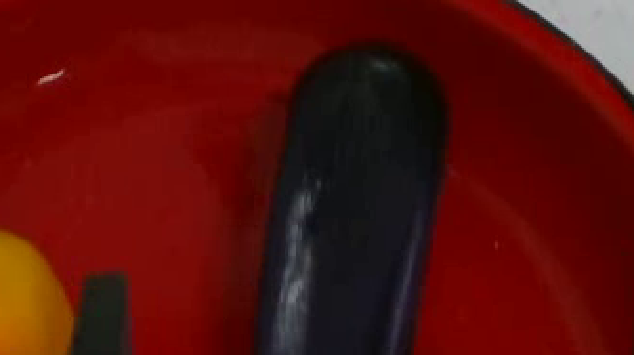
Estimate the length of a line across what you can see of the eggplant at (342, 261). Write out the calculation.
True span ≈ 3.5 cm
Opposite edges: (266, 248), (422, 276)
Apparent span = sqrt((422 - 266)^2 + (276 - 248)^2) = 158 px
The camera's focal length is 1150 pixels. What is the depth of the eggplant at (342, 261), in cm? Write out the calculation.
Depth = focal length * true span / apparent span = 1150 * 3.5 / 158 = 25.5 cm
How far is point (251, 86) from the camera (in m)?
0.303
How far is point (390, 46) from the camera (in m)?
0.275
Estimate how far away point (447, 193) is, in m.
0.289
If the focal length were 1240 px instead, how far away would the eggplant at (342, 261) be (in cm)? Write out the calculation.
Depth = focal length * true span / apparent span = 1240 * 3.5 / 158 = 27.5 cm
